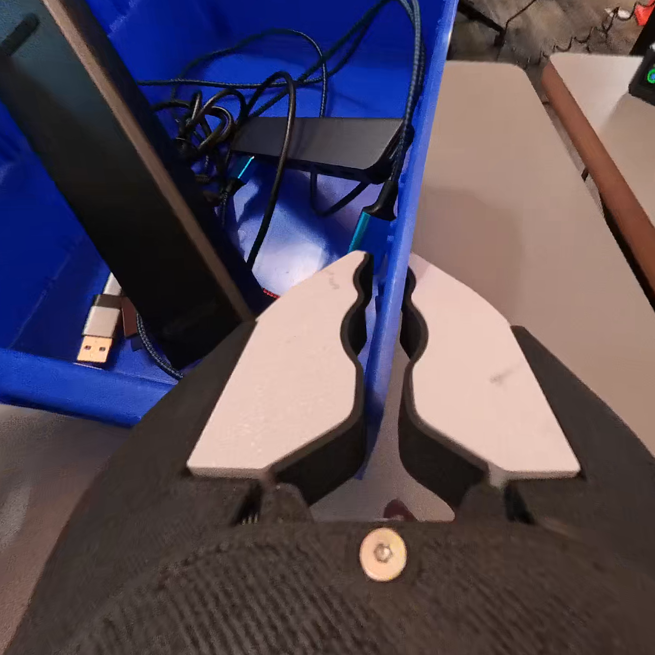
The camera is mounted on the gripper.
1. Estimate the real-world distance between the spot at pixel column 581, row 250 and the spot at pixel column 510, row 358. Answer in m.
The distance is about 0.283 m.
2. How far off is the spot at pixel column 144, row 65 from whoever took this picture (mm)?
The depth is 252 mm.
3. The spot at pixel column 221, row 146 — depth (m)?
Roughly 0.226 m.
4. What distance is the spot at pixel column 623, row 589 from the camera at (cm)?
4.7 cm or so.
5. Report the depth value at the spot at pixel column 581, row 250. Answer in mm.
295 mm.
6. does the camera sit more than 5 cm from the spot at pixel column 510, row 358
Yep.
